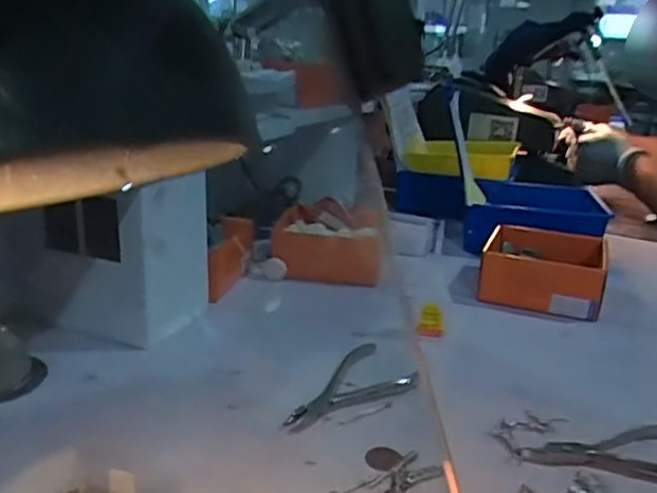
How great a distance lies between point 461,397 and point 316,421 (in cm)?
11.4

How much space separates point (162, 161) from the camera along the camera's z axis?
2.429 feet

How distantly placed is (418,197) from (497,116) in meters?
0.219

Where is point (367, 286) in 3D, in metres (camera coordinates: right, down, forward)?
(0.042, 0.042, 0.670)

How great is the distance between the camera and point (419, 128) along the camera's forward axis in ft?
3.739

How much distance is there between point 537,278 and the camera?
624 mm

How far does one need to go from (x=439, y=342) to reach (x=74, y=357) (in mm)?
304

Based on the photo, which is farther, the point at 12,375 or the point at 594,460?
the point at 12,375

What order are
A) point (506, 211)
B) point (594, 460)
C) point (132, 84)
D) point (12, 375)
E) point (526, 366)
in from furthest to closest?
point (506, 211)
point (132, 84)
point (526, 366)
point (12, 375)
point (594, 460)

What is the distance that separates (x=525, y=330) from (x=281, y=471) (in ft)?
1.012

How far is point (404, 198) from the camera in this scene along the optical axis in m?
1.106

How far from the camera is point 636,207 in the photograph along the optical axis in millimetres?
1204

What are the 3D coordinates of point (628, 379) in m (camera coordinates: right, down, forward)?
(0.244, 0.108, 0.514)

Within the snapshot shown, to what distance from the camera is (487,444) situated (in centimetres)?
41.7

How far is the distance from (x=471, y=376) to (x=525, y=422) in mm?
69

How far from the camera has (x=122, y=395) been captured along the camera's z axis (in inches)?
17.52

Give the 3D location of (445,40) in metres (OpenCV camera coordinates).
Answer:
(0.448, -0.786, 2.414)

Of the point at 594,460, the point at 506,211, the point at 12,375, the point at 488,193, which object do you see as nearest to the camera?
the point at 594,460

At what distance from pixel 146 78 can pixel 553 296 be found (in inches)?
19.06

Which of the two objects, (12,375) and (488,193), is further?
(488,193)

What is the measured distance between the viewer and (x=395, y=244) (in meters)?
0.790

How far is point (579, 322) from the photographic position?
0.613 m

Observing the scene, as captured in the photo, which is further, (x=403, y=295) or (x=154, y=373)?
(x=403, y=295)
